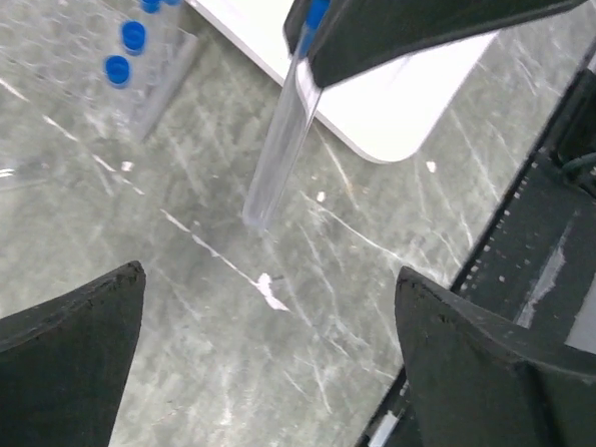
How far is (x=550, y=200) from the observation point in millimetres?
406

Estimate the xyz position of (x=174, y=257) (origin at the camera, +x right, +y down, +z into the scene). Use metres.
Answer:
(-0.085, 0.023, 0.296)

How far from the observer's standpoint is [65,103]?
0.284 m

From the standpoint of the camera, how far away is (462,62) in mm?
332

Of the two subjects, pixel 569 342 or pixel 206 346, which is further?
pixel 569 342

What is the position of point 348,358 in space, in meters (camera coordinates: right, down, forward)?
(0.038, 0.102, 0.328)

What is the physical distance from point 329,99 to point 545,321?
0.905 ft

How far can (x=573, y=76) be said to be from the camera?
0.441 metres

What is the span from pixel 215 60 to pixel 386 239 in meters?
0.191

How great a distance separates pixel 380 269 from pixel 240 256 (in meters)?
0.112

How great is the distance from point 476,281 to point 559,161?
0.148 m

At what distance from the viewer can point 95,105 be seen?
0.290 metres

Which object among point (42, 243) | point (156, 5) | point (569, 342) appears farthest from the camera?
point (569, 342)

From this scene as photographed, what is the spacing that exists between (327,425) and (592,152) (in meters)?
0.352

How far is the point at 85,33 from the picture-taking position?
0.960 ft

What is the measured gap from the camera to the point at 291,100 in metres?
0.137

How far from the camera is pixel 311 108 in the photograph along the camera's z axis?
0.137 meters

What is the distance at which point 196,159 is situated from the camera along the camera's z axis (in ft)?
1.013

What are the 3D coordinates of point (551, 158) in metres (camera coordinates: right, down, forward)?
(0.240, -0.061, 0.413)

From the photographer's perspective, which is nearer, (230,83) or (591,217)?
(230,83)

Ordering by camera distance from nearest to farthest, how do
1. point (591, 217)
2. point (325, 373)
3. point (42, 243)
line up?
point (42, 243)
point (325, 373)
point (591, 217)

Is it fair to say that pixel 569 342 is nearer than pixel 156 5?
No

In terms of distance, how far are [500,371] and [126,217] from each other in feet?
0.861
